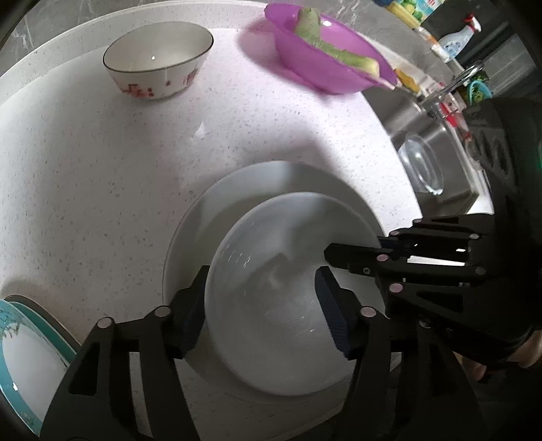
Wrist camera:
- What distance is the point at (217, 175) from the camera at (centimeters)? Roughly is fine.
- ~17 cm
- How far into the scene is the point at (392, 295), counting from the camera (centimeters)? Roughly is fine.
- ~8 cm
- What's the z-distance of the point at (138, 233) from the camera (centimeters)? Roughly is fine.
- ~14 cm
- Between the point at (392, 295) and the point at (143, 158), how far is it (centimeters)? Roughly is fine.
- ~20 cm
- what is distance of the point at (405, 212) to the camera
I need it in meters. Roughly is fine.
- ~0.26 m
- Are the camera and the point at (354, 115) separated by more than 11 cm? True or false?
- true
